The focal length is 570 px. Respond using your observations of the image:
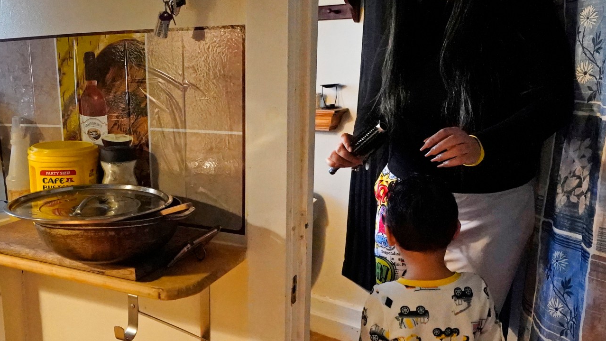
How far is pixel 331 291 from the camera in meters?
2.61

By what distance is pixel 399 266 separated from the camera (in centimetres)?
168

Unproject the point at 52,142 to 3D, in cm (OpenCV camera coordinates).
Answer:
(-58, -7, 125)

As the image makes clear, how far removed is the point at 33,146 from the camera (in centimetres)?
122

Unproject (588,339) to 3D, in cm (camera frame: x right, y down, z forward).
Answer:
(63, 39, 139)

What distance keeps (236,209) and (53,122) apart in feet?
1.77

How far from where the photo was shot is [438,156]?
1.41 meters

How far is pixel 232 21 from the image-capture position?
1107 mm

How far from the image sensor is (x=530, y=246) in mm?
1721

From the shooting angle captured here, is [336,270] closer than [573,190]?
No

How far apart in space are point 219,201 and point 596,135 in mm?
861

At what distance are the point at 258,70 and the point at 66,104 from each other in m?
0.53

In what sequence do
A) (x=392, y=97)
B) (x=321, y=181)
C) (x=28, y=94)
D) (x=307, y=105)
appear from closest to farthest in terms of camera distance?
(x=307, y=105)
(x=28, y=94)
(x=392, y=97)
(x=321, y=181)

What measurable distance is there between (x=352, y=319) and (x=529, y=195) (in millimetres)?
1138

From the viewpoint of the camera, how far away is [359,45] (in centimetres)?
233

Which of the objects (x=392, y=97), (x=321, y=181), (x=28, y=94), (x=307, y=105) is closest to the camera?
(x=307, y=105)

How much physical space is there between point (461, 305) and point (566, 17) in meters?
0.77

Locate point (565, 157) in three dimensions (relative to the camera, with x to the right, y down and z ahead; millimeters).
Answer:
(621, -27, 1507)

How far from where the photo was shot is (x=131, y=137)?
1238 millimetres

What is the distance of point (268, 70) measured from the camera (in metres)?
1.07

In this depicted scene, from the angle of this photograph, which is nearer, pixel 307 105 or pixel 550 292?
pixel 307 105

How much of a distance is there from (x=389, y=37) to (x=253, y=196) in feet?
2.57

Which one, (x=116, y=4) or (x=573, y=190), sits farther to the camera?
(x=573, y=190)
